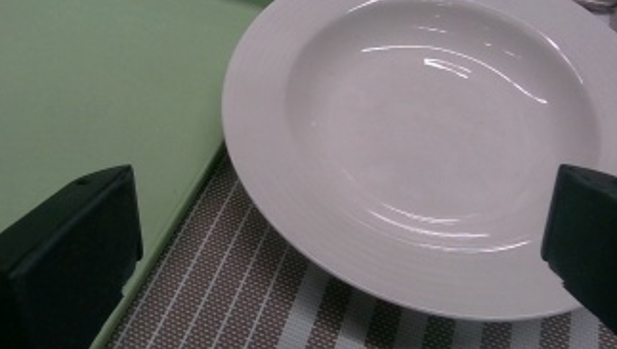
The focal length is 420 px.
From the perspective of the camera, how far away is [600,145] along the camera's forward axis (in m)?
0.201

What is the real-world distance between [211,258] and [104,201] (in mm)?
121

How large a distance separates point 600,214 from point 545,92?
0.569ft

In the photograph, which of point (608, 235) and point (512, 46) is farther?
point (512, 46)

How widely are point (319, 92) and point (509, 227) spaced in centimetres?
11.6

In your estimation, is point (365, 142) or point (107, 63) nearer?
point (365, 142)

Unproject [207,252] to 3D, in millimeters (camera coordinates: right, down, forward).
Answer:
(-47, 36, 194)

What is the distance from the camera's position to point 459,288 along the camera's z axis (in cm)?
16.0

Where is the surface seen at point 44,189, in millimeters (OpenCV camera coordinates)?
(-136, 8, 210)

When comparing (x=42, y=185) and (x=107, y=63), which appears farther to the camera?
(x=107, y=63)

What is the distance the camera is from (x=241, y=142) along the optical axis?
19.0cm

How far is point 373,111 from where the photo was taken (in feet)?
0.745

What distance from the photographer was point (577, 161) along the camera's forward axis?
0.676 feet

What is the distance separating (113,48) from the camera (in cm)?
25.9

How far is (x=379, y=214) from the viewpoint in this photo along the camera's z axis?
0.196 m

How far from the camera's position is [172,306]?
0.182 m

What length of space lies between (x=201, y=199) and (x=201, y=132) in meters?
0.042

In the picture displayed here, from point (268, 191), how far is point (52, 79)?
0.167 m

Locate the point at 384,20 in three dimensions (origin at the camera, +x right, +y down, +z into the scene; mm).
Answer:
(46, -93, 246)

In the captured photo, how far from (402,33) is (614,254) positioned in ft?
0.648

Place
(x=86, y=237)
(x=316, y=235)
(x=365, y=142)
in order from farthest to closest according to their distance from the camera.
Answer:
(x=365, y=142), (x=316, y=235), (x=86, y=237)

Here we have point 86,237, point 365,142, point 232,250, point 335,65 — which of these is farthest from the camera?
point 335,65

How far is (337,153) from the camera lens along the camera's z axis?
212mm
